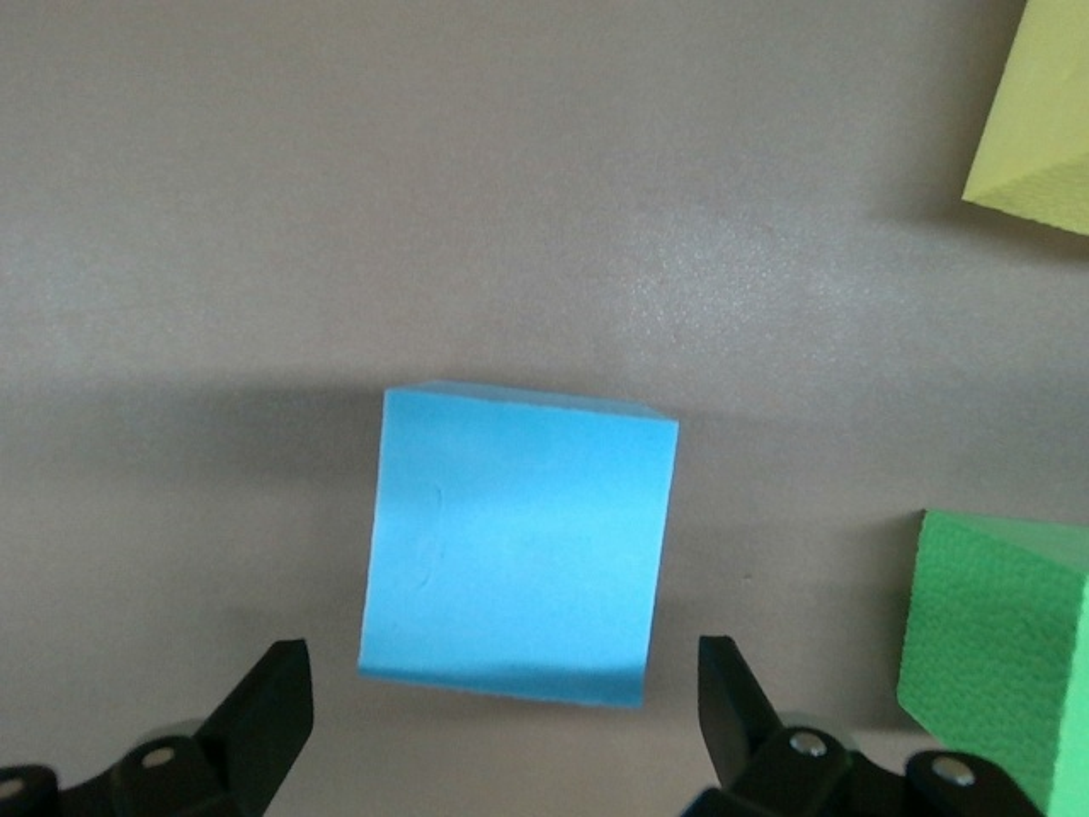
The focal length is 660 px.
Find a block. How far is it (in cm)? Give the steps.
Pixel: (519, 511)
Edge pixels: (374, 525), (660, 560)
Size in pixels = √((660 - 374)² + (560 - 525)²) = 288 px
Real size ≈ 5.6 cm
Depth = focal length · real size / size in pixels = 660 · 5.6 / 288 = 12.8 cm
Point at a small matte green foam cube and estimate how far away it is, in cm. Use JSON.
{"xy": [996, 645], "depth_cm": 16.1}
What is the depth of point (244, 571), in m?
0.191
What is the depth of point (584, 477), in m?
0.127
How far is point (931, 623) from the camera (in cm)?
18.4
